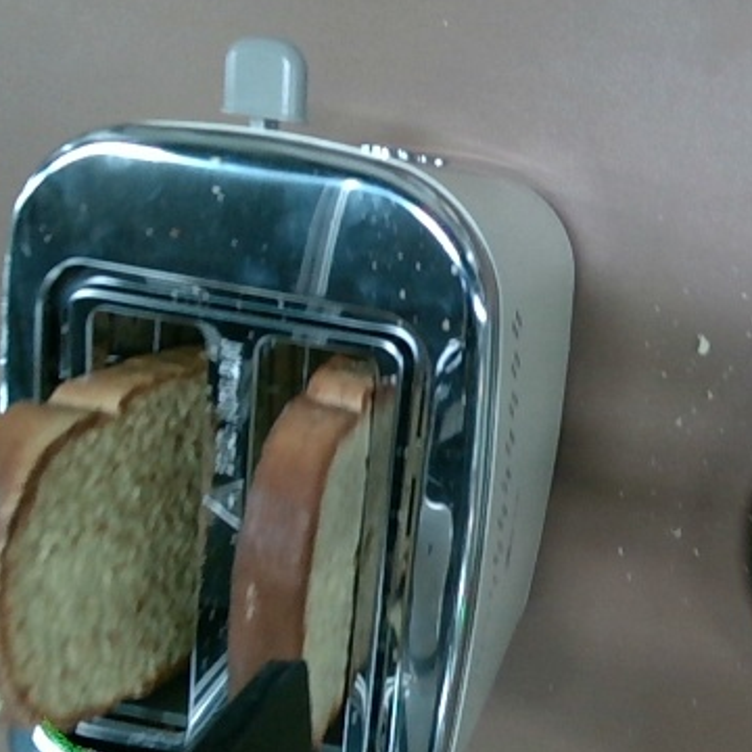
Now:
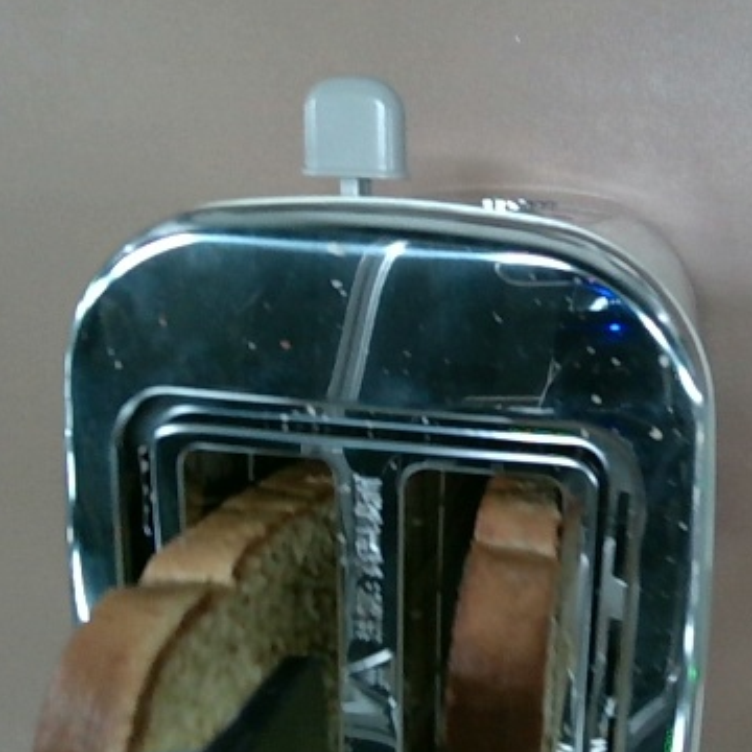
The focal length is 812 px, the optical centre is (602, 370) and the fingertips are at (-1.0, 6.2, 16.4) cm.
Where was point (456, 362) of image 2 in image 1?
[300, 257]
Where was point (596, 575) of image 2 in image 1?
[401, 436]
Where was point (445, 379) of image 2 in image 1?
[292, 269]
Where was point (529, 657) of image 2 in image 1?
[314, 467]
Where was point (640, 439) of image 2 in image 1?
[434, 329]
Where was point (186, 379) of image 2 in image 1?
[98, 253]
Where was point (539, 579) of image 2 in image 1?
[337, 419]
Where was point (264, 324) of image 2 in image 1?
[159, 216]
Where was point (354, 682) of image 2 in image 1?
[211, 506]
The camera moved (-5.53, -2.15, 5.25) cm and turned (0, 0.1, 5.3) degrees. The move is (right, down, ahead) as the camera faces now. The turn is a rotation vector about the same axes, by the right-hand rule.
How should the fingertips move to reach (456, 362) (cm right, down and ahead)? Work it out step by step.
Same point in image 1: (300, 257)
Lens distortion: small
Without the rotation = (300, 257) rotated by (0, -0.1, -5.3) degrees = (289, 285)
Disparity in x = 289 - 456 = -167 px
Pixels from centre = 289 - 602 = -313 px
Depth = (focal length · move right - pixels from centre · move ahead) / disparity = (812 · (-5.53) - (-313) · 5.25) / (-167) = (-4490.36 - (-1643.25)) / (-167) = -2847.11 / (-167) = 17.0 cm
Right of the camera = (x - centre x) · depth / focal length = (456 - 602) · 17.0 / 812 = -3.1 cm
Down from the camera = (y - centre y) · depth / focal length = (362 - 370) · 17.0 / 812 = -0.2 cm
From the fingertips = (right, down, depth) - fingertips = (-3.1, -0.2, 17.0) - (-1.0, 6.2, 16.4) = (-2.1, -6.4, 0.6) cm
If I closed now, would that point be between the fingertips? no
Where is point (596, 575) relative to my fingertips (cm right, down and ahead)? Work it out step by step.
Same point in image 1: (401, 436)
Lens distortion: small
Without the rotation = (401, 436) rotated by (0, -0.1, -5.3) degrees = (406, 454)
Disparity in x = 406 - 596 = -190 px
Pixels from centre = 406 - 602 = -196 px
Depth = (focal length · move right - pixels from centre · move ahead) / disparity = (812 · (-5.53) - (-196) · 5.25) / (-190) = (-4490.36 - (-1029)) / (-190) = -3461.36 / (-190) = 18.2 cm
Right of the camera = (x - centre x) · depth / focal length = (596 - 602) · 18.2 / 812 = -0.1 cm
Down from the camera = (y - centre y) · depth / focal length = (575 - 370) · 18.2 / 812 = 4.6 cm
From the fingertips = (right, down, depth) - fingertips = (-0.1, 4.6, 18.2) - (-1.0, 6.2, 16.4) = (0.9, -1.6, 1.8) cm
If I closed now, would that point be between the fingertips? no
